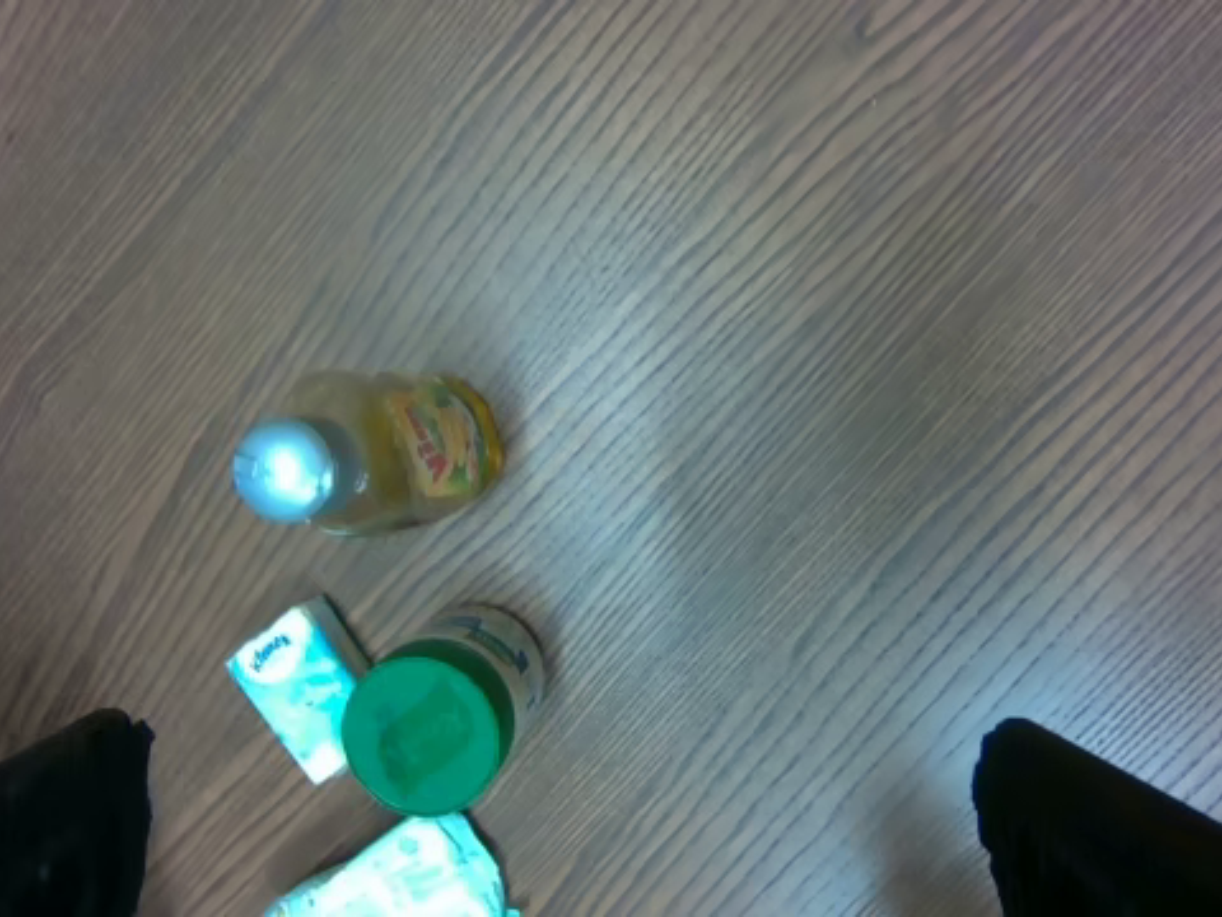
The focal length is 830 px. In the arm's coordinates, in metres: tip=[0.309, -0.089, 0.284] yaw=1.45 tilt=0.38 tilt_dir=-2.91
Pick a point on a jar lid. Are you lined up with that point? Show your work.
Jar lid: at (423, 729)
Going straight down, the gripper lands at: (672, 484)
Gap right in the picture ≈ -0.093 m
Gap up in the picture ≈ -0.090 m
Picture right, in the arm's axes = (cos(yaw), sin(yaw)) = (cos(1.45), sin(1.45)) = (0.121, 0.993)
Picture up, in the arm's axes = (-sin(yaw), cos(yaw)) = (-0.993, 0.121)
Move = gap right × picture right + gap up × picture up = -0.093 × (0.121, 0.993) + (-0.090) × (-0.993, 0.121) = (0.078, -0.103) m
New position = tip + move = (0.309, -0.089) + (0.078, -0.103) = (0.387, -0.192) m
Length of the move = √(0.078² + (-0.103)²) = 0.129 m
Lined up (within 0.02 m)? 0.129 ≥ 0.02, so no
